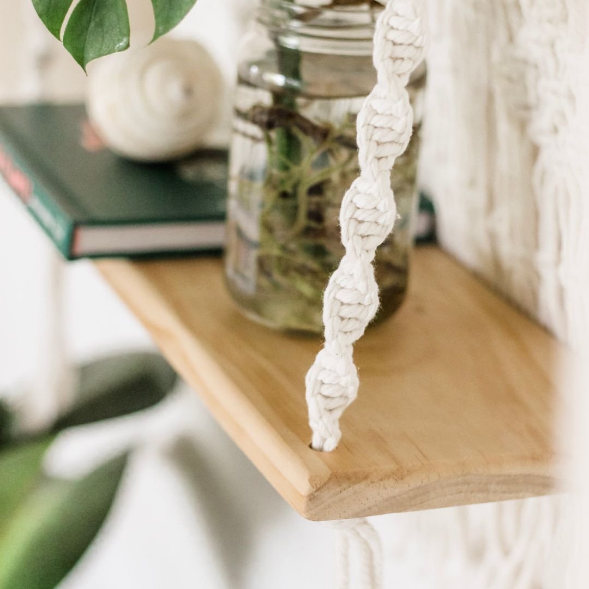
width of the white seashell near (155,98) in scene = 7.0 cm
